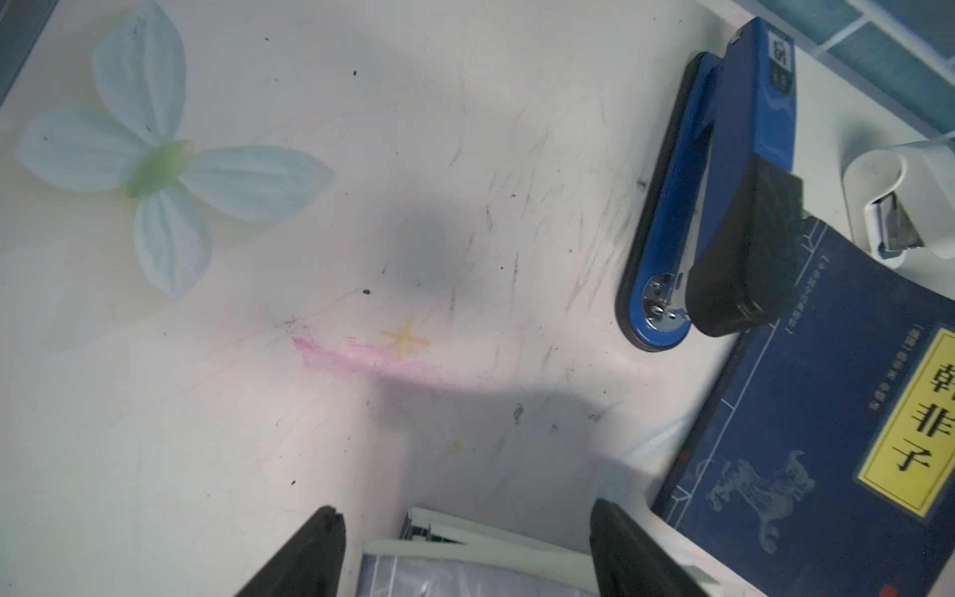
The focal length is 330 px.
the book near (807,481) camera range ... 7.1 inches.
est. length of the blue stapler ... 5.5 inches.
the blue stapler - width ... 2.7 inches.
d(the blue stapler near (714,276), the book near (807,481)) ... 5.5 inches.
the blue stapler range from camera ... 5.1 inches.
